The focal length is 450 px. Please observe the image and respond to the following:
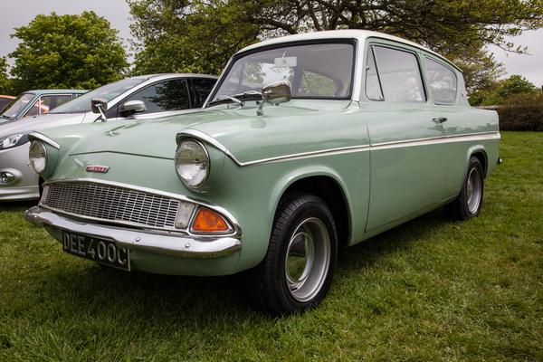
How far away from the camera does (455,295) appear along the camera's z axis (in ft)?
8.85

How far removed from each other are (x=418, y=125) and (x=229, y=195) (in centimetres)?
197

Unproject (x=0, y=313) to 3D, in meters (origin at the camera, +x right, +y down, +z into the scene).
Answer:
(-1.48, 0.72, 2.43)

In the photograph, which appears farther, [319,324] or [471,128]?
[471,128]

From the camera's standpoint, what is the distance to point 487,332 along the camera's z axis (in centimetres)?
227

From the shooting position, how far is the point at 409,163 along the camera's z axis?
126 inches

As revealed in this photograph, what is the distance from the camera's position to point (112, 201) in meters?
2.17

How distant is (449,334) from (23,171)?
4710 mm

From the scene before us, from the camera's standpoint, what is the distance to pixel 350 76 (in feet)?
10.1

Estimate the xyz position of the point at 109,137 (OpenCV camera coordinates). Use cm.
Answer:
(-91, -25, 251)

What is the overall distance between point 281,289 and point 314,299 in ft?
1.09

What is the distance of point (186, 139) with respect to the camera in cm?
201

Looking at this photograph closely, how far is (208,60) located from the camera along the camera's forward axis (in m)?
13.3

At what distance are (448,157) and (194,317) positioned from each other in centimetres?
256

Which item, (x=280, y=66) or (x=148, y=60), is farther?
(x=148, y=60)

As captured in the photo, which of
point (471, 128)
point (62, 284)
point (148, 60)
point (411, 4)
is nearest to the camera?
point (62, 284)

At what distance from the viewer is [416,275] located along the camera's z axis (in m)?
3.00

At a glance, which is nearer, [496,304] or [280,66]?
[496,304]

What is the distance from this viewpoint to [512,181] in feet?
21.8

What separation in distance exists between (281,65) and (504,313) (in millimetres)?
2198

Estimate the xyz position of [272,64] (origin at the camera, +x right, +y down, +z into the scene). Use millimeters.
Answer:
(11, -905, 3467)

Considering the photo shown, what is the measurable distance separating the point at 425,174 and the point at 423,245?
2.09 ft

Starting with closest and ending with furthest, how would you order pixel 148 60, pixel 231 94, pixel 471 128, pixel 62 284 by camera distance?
pixel 62 284 → pixel 231 94 → pixel 471 128 → pixel 148 60
